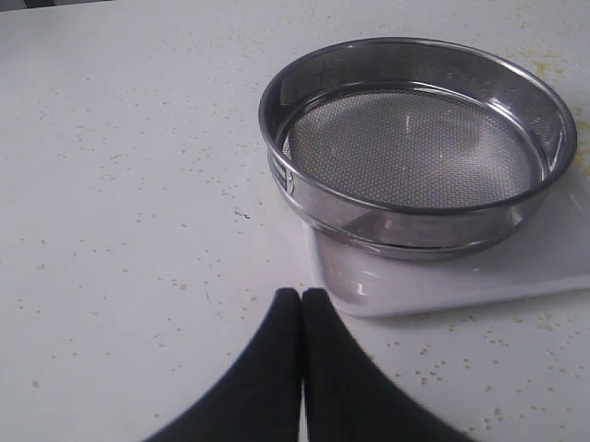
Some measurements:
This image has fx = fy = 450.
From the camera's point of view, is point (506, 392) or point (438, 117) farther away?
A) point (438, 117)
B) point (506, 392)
A
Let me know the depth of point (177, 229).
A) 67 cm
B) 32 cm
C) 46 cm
B
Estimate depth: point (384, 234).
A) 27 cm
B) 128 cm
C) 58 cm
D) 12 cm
A
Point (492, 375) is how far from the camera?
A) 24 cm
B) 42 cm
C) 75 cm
A
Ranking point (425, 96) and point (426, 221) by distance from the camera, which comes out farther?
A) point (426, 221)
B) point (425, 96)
B
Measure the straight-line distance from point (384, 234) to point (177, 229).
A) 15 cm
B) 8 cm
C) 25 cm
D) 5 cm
A
